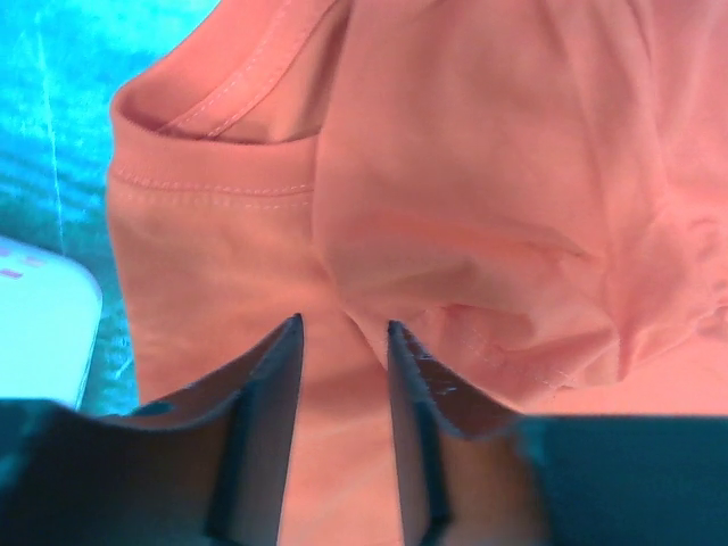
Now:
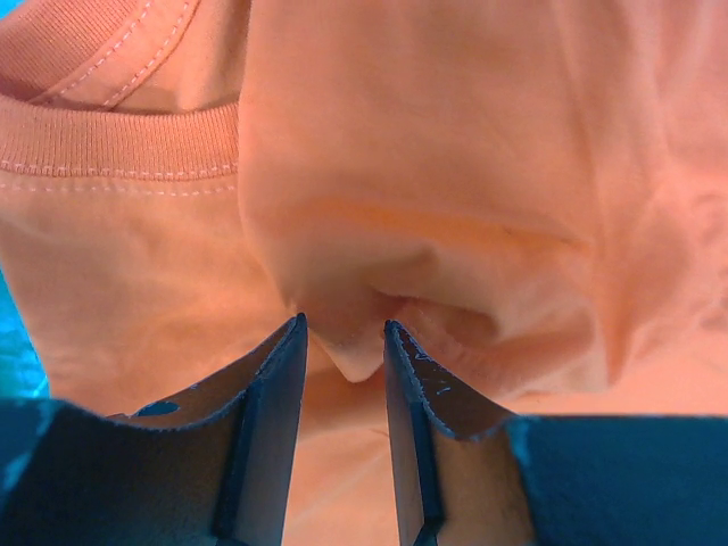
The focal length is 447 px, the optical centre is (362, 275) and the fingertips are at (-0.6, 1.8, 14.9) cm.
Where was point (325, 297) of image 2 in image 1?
[375, 298]
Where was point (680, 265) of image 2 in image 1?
[678, 278]
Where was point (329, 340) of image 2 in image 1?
[374, 338]
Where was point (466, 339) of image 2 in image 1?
[495, 339]
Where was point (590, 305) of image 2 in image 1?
[602, 311]
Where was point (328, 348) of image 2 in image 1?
[373, 345]
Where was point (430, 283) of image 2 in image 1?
[463, 289]
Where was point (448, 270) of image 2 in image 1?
[480, 278]
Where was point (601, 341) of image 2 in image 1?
[610, 344]
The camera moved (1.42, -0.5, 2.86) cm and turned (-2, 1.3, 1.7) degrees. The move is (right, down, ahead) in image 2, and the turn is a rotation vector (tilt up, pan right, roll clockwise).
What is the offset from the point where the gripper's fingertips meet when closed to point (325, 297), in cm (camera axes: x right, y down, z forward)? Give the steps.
Match in image 1: (375, 298)
Lens distortion: small
Corrected for the turn = (375, 298) rotated by (2, -1.3, -1.7) degrees = (365, 282)
Shift in x = 365 − 325 = 40 px
Pixels from centre = 365 − 362 = 3 px
Depth = (focal length × move right − pixels from centre × move ahead) ÷ shift = (447 × 1.42 − 3 × 2.86) ÷ 40 = (634.74 − 8.58) ÷ 40 = 626.16 ÷ 40 = 15.7 cm
Right of the camera = (x − centre x) × depth ÷ focal length = (325 − 362) × 15.7 ÷ 447 = -1.3 cm
Down from the camera = (y − centre y) × depth ÷ focal length = (297 − 275) × 15.7 ÷ 447 = 0.8 cm
Offset = (right, down, depth) − fingertips = (-1.3, 0.8, 15.7) − (-0.6, 1.8, 14.9) = (-0.7, -1.0, 0.8) cm
Between the fingers? maybe
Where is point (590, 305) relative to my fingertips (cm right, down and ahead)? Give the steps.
Match in image 1: (602, 311)
Lens distortion: small
Corrected for the turn = (602, 311) rotated by (2, -1.3, -1.7) degrees = (589, 288)
Shift in y = 288 − 305 = -17 px
Pixels from centre = 288 − 275 = 13 px
Depth = (focal length × move down − pixels from centre × move ahead) ÷ shift = (447 × (-0.5) − 13 × 2.86) ÷ (-17) = (-223.5 − 37.18) ÷ (-17) = -260.68 ÷ (-17) = 15.3 cm
Right of the camera = (x − centre x) × depth ÷ focal length = (590 − 362) × 15.3 ÷ 447 = 7.8 cm
Down from the camera = (y − centre y) × depth ÷ focal length = (305 − 275) × 15.3 ÷ 447 = 1.0 cm
Offset = (right, down, depth) − fingertips = (7.8, 1.0, 15.3) − (-0.6, 1.8, 14.9) = (8.4, -0.8, 0.4) cm
Between the fingers? no
